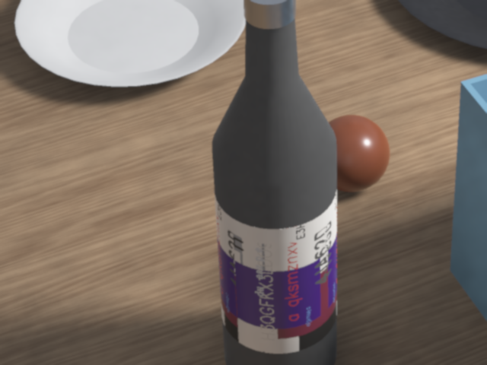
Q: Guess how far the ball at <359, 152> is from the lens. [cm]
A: 131 cm, roughly.
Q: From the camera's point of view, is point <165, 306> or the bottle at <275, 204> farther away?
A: The more distant is point <165, 306>.
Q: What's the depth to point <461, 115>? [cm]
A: I'd say 119 cm.
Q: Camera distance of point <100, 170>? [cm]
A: I'd estimate 138 cm.
